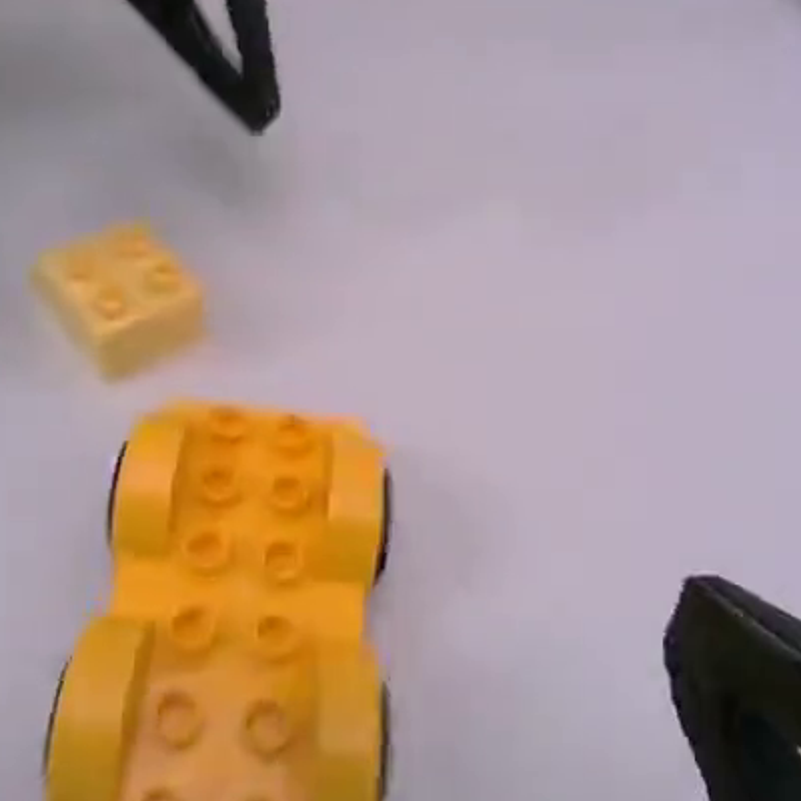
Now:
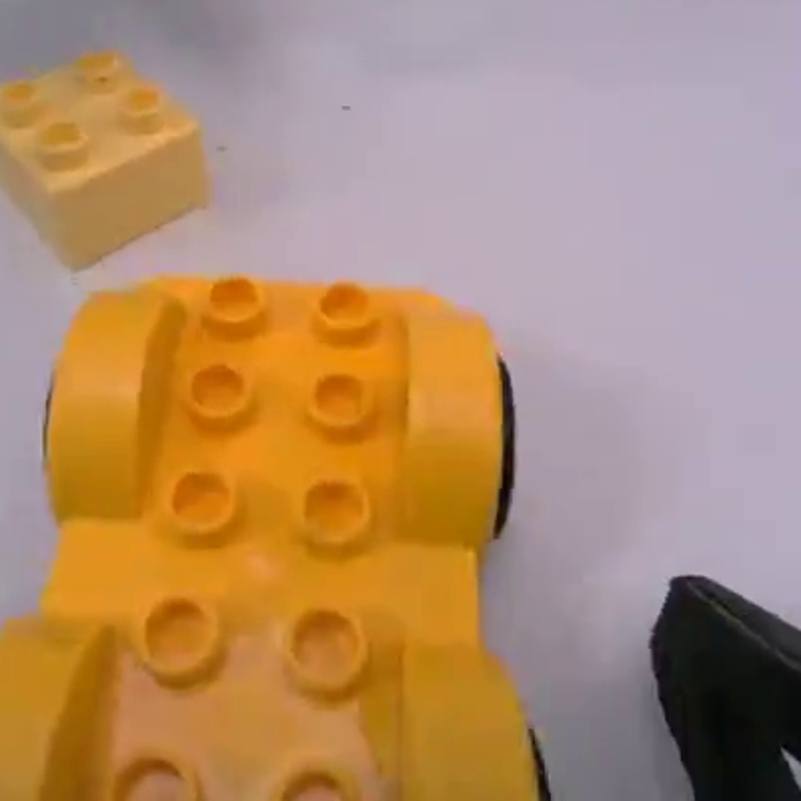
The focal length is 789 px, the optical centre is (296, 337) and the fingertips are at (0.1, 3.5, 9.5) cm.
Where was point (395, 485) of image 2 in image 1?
[318, 546]
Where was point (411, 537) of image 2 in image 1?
[326, 577]
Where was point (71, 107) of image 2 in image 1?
[114, 269]
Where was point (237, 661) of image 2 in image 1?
[224, 644]
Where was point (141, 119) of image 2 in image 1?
[163, 283]
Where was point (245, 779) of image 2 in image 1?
[228, 708]
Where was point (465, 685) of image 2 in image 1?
[350, 662]
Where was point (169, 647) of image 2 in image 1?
[186, 634]
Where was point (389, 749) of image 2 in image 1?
[306, 695]
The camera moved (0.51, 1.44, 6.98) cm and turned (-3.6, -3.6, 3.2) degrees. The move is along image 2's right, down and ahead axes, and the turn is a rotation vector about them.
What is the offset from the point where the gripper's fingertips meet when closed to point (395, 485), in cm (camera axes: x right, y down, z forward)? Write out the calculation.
In image 1: (318, 546)
Lens distortion: small
Corrected for the turn = (318, 546) rotated by (3.6, 3.6, -3.2) degrees = (377, 492)
Disparity in x = 377 − 395 = -18 px
Pixels from centre = 377 − 296 = 81 px
Depth = (focal length × move right − pixels from centre × move ahead) ÷ disparity = (789 × 0.51 − 81 × 6.98) ÷ (-18) = (402.39 − 565.38) ÷ (-18) = -162.99 ÷ (-18) = 9.1 cm
Right of the camera = (x − centre x) × depth ÷ focal length = (395 − 296) × 9.1 ÷ 789 = 1.1 cm
Down from the camera = (y − centre y) × depth ÷ focal length = (485 − 337) × 9.1 ÷ 789 = 1.7 cm
From the fingertips = (right, down, depth) − fingertips = (1.1, 1.7, 9.1) − (0.1, 3.5, 9.5) = (1.0, -1.8, -0.4) cm
Between the fingers? maybe
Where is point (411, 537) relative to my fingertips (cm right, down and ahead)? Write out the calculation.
In image 1: (326, 577)
Lens distortion: small
Corrected for the turn = (326, 577) rotated by (3.6, 3.6, -3.2) degrees = (387, 521)
Disparity in x = 387 − 411 = -24 px
Pixels from centre = 387 − 296 = 91 px
Depth = (focal length × move right − pixels from centre × move ahead) ÷ disparity = (789 × 0.51 − 91 × 6.98) ÷ (-24) = (402.39 − 635.18) ÷ (-24) = -232.79 ÷ (-24) = 9.7 cm
Right of the camera = (x − centre x) × depth ÷ focal length = (411 − 296) × 9.7 ÷ 789 = 1.4 cm
Down from the camera = (y − centre y) × depth ÷ focal length = (537 − 337) × 9.7 ÷ 789 = 2.5 cm
From the fingertips = (right, down, depth) − fingertips = (1.4, 2.5, 9.7) − (0.1, 3.5, 9.5) = (1.3, -1.0, 0.2) cm
Between the fingers? maybe
